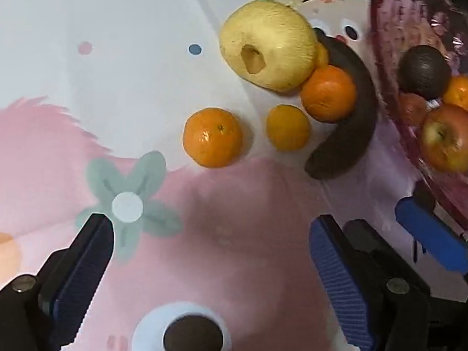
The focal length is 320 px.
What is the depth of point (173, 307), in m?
0.196
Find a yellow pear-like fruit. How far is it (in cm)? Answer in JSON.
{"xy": [268, 44], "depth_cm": 20.5}
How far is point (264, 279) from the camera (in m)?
0.214
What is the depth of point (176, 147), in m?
0.232
